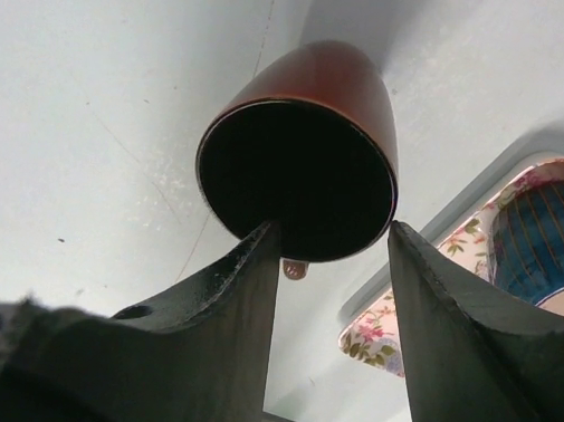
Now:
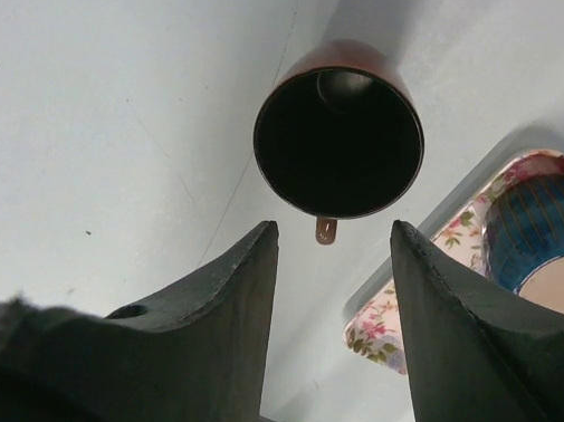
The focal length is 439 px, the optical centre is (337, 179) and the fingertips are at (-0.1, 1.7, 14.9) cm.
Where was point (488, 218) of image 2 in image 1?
[495, 226]
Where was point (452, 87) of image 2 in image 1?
[458, 85]
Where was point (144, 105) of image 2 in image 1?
[107, 108]
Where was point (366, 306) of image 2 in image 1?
[364, 313]
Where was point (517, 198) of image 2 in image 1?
[528, 207]
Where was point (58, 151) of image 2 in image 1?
[17, 157]
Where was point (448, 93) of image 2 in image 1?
[453, 92]
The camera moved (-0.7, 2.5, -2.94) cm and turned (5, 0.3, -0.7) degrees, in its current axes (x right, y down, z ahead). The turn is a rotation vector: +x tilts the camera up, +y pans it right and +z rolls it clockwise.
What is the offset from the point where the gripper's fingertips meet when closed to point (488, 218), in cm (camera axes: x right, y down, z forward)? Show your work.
Same point in image 1: (495, 226)
Lens distortion: small
Without the rotation = (495, 226) rotated by (-5, -0.3, 0.7) degrees = (494, 267)
Shift in y = 267 - 218 = 49 px
Pixels from centre = 267 - 179 = 88 px
Depth = (focal length * move down - pixels from centre * move ahead) / shift = (439 * 2.5 - 88 * (-2.94)) / 49 = (1097.5 - (-258.72)) / 49 = 1356.22 / 49 = 27.7 cm
Right of the camera = (x - centre x) * depth / focal length = (488 - 337) * 27.7 / 439 = 9.5 cm
Down from the camera = (y - centre y) * depth / focal length = (218 - 179) * 27.7 / 439 = 2.5 cm
Offset = (right, down, depth) - fingertips = (9.5, 2.5, 27.7) - (-0.1, 1.7, 14.9) = (9.6, 0.8, 12.8) cm
If I closed now, would that point be between the fingertips? no
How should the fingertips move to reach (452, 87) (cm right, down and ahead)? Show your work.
Same point in image 1: (458, 85)
Lens distortion: small
Without the rotation = (458, 85) rotated by (-5, -0.3, 0.7) degrees = (455, 126)
Shift in y = 126 - 87 = 39 px
Pixels from centre = 126 - 179 = -53 px
Depth = (focal length * move down - pixels from centre * move ahead) / shift = (439 * 2.5 - (-53) * (-2.94)) / 39 = (1097.5 - 155.82) / 39 = 941.68 / 39 = 24.1 cm
Right of the camera = (x - centre x) * depth / focal length = (452 - 337) * 24.1 / 439 = 6.3 cm
Down from the camera = (y - centre y) * depth / focal length = (87 - 179) * 24.1 / 439 = -5.1 cm
Offset = (right, down, depth) - fingertips = (6.3, -5.1, 24.1) - (-0.1, 1.7, 14.9) = (6.4, -6.8, 9.2) cm
If I closed now, would that point be between the fingertips? no
